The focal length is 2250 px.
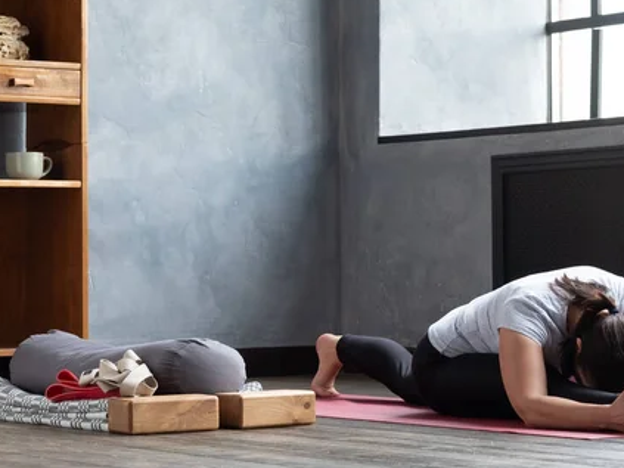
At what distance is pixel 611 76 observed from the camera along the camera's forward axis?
9.21 metres

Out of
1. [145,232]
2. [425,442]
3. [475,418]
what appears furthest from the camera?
[145,232]

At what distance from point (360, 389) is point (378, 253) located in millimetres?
1453

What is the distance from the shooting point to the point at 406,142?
9260mm

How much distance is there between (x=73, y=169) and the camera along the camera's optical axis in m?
7.87

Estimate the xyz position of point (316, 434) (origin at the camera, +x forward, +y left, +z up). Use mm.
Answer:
(5350, -10, -477)

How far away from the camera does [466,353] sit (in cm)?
591

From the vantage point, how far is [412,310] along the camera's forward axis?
9237 mm

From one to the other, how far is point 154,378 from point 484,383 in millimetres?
847

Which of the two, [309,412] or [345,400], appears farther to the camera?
[345,400]

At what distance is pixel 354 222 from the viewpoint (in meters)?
9.59

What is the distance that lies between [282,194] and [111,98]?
1.00 m

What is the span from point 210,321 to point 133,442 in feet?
12.9

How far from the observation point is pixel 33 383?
6.59 meters

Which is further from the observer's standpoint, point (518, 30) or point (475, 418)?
point (518, 30)

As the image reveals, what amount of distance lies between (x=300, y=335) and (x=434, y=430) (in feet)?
12.8

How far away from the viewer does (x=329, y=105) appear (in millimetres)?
9615

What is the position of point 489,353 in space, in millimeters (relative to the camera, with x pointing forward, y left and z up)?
(5812, -458, -309)

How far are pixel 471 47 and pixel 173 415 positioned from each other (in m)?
4.50

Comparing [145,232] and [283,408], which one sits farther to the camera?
[145,232]

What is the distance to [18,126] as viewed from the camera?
8.31 metres

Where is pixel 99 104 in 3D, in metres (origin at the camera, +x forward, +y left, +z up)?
(8.63, 0.81, 0.50)

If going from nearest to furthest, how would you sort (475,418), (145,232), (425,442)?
(425,442) → (475,418) → (145,232)
